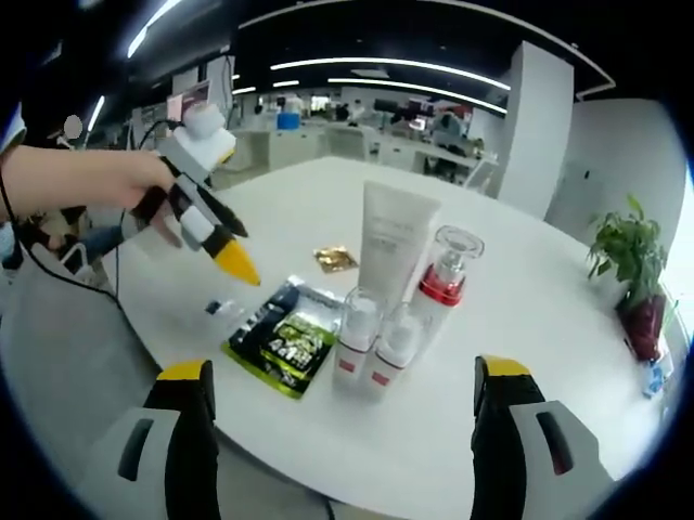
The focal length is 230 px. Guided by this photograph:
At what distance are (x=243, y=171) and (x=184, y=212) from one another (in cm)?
368.9

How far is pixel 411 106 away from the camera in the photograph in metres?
3.550

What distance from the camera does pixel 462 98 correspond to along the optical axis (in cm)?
311.0

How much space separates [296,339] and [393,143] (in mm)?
2477

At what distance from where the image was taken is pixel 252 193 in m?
0.648

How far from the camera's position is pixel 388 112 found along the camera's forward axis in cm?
373.3

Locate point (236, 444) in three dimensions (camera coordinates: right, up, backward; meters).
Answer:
(-0.101, -0.175, -0.148)

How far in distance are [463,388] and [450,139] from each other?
3766 mm

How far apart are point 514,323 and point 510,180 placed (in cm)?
256.1

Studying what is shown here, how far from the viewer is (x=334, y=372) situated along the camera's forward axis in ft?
0.710

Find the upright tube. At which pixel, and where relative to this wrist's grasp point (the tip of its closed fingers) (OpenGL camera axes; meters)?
(394, 245), offset (0.029, 0.068, -0.051)

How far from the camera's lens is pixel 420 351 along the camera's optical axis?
0.191m

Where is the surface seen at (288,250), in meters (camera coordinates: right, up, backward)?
(-0.099, 0.019, -0.414)

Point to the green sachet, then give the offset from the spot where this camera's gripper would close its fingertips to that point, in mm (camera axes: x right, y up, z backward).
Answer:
(278,336), offset (-89, -35, -132)

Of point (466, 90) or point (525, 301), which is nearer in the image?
point (525, 301)

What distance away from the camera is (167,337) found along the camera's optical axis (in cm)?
23.0

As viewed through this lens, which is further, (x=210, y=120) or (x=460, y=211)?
(x=460, y=211)

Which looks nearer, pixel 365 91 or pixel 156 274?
pixel 156 274

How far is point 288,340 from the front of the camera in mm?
257
